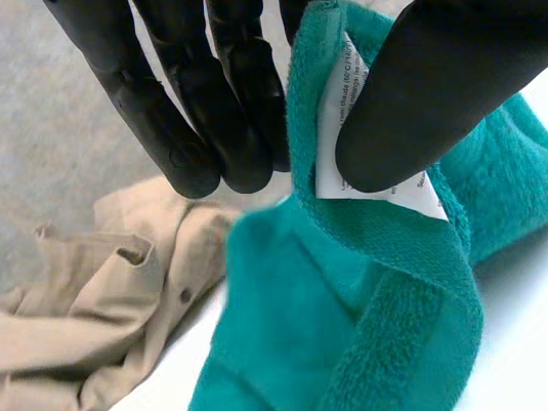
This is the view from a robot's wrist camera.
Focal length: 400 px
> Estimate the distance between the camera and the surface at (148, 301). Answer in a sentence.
The surface at (148, 301) sits about 41.4 cm away.
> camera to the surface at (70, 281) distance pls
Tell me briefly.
41.4 cm.
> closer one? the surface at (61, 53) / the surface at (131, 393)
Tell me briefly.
Should be the surface at (131, 393).
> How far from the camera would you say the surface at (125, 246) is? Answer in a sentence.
The surface at (125, 246) sits about 39.6 cm away.
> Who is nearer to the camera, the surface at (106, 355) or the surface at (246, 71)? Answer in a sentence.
Pretty sure it's the surface at (246, 71).
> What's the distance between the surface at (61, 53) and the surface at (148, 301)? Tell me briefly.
Straight line: 34.0 cm.
